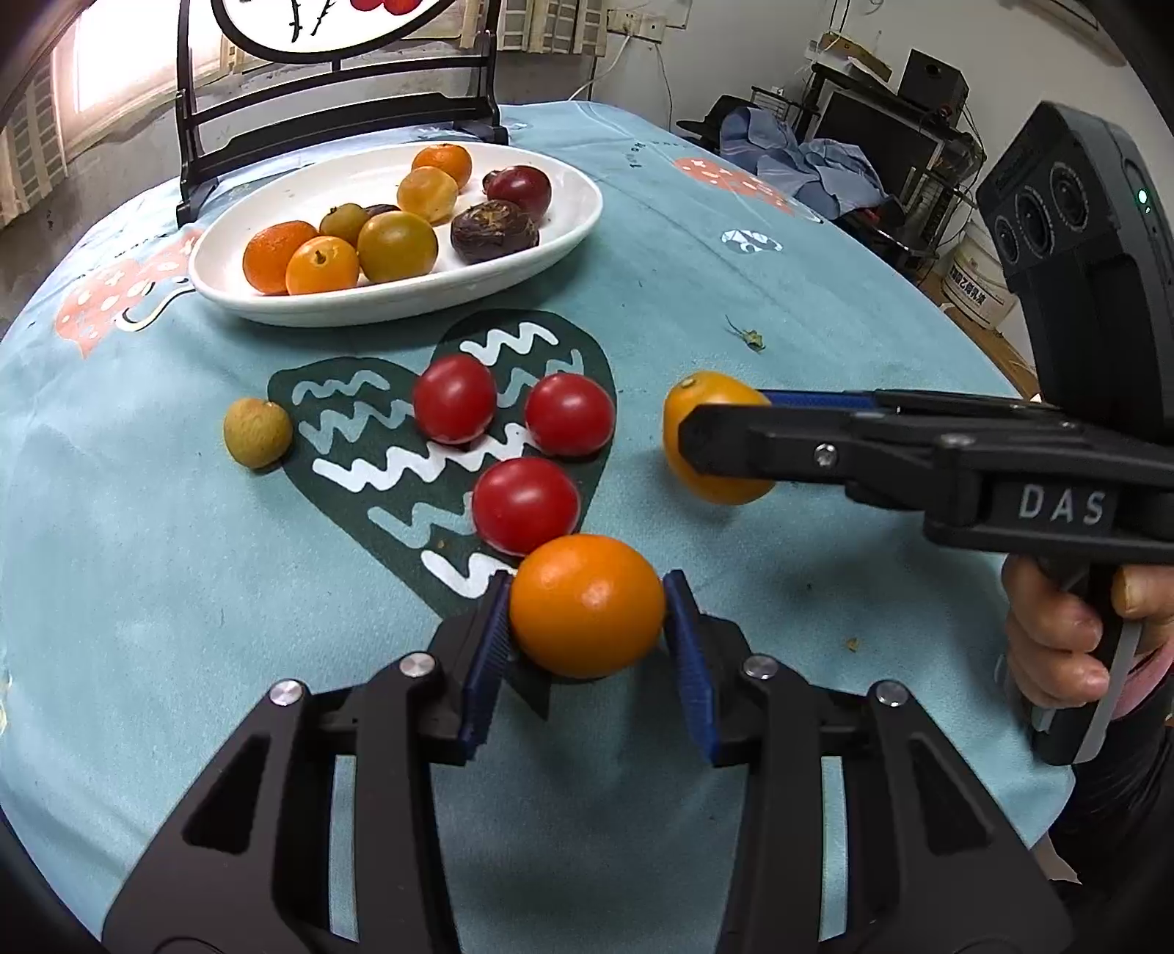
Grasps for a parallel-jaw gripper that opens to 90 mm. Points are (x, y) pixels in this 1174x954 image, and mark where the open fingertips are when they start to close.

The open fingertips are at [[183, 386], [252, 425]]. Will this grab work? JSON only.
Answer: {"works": false, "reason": "finger_hits_object"}

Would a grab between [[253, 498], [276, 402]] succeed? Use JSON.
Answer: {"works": true}

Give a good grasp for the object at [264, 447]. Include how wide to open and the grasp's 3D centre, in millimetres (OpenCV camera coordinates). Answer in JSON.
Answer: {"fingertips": [[217, 483], [315, 409]], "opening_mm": 49, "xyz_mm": [-118, -7, 135]}

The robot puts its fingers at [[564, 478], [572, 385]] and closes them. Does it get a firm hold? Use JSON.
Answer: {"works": true}

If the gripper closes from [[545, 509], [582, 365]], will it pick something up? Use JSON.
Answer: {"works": true}

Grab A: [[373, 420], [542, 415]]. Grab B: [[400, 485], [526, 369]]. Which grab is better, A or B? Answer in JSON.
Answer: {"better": "B", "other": "blocked"}

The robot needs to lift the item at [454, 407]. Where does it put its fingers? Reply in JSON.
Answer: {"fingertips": [[400, 467], [497, 365]]}

